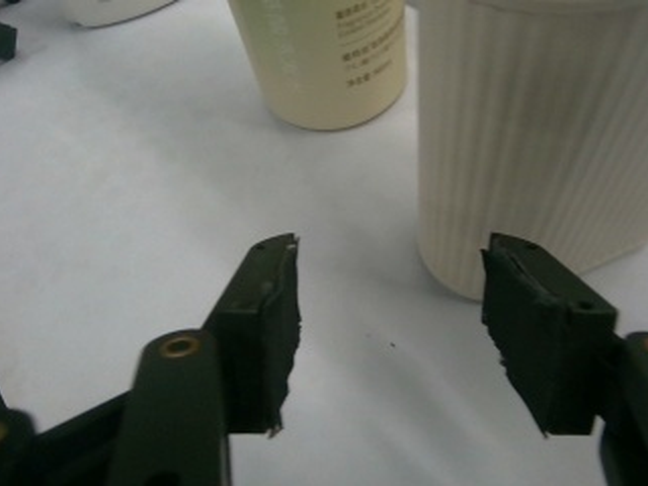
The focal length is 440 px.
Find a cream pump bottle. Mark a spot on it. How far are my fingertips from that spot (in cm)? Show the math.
Where the fingertips would meet: pixel (388, 268), depth ≈ 11.2 cm
Cream pump bottle: pixel (322, 45), depth ≈ 17.8 cm
Ahead = object depth - fingertip depth = 17.8 - 11.2 = 6.6 cm
Right of the fingertips ≈ -2.1 cm
Down from the fingertips ≈ -8.6 cm
Distance = √(ahead² + right² + down²) = √(6.6² + (-2.1)² + (-8.6)²) = 11.0 cm
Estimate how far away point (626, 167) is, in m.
0.116
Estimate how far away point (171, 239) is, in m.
0.198
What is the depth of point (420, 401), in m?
0.148
